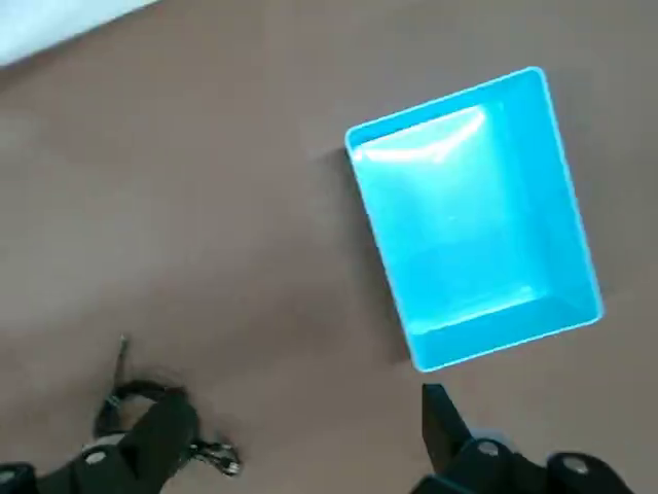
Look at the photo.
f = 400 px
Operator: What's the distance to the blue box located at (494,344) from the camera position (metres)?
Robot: 0.522 m
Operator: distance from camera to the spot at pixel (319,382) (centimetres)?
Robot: 62.0 cm
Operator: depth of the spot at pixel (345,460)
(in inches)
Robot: 25.1 in
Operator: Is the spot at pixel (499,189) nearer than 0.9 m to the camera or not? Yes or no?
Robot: yes
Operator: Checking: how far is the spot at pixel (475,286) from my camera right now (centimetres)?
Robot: 58.9 cm
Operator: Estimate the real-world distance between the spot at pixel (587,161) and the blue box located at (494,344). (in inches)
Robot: 11.6 in
